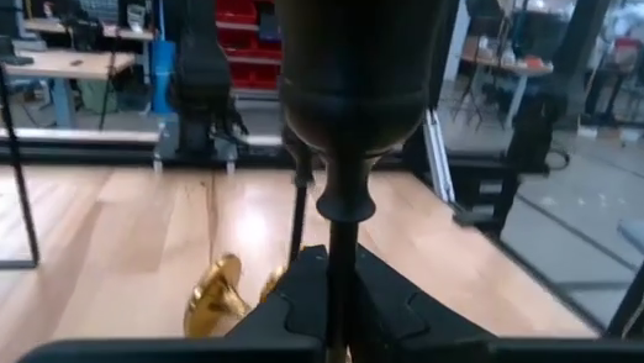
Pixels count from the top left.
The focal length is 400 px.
- If you stretched a string from the point at x=484, y=193 straight to the top cup at x=358, y=52, how long would it be?
- ~720 mm
- How far does the camera sit from the point at x=353, y=83?
- ~72 mm
- Which is nearer in depth, the point at x=510, y=172 or the top cup at x=358, y=52?
- the top cup at x=358, y=52
- Distance of the point at x=621, y=205 from camera < 1300 mm?
- no
- Okay, the point at x=460, y=253 versus the point at x=484, y=193: which one's closer to the camera?
- the point at x=460, y=253
- I want to know how far the point at x=37, y=216 is from the camera.
- ~417 mm
- Please compute the straight-line distance between the point at x=621, y=205 and the point at x=460, y=253.
- ~3293 mm
- Less than 1000 mm from the camera: is that where the point at x=448, y=58 is?
- yes
